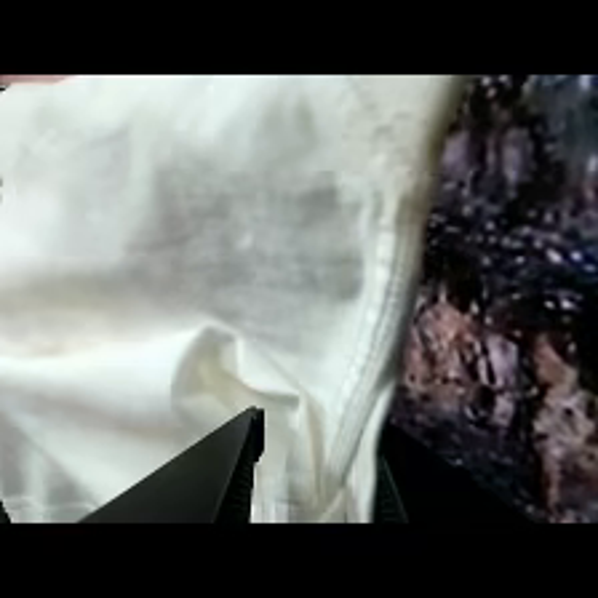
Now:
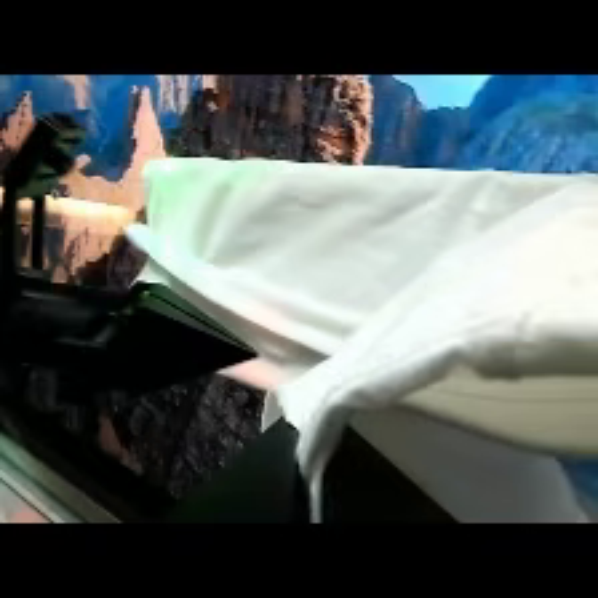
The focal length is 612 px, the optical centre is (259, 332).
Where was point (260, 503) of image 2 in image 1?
on the gripper
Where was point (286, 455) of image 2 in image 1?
on the gripper
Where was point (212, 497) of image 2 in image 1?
on the gripper
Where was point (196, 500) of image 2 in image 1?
on the gripper
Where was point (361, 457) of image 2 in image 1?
on the gripper
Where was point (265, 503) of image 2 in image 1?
on the gripper
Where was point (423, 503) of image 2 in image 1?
on the gripper
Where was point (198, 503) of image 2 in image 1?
on the gripper
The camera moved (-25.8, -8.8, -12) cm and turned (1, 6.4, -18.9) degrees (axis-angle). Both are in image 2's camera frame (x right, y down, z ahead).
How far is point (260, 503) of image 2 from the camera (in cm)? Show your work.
In image 1: it moves with the camera, so can't triangulate
Estimated depth ≈ 11.0 cm
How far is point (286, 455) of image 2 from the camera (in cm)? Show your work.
In image 1: it moves with the camera, so can't triangulate
Estimated depth ≈ 13.1 cm
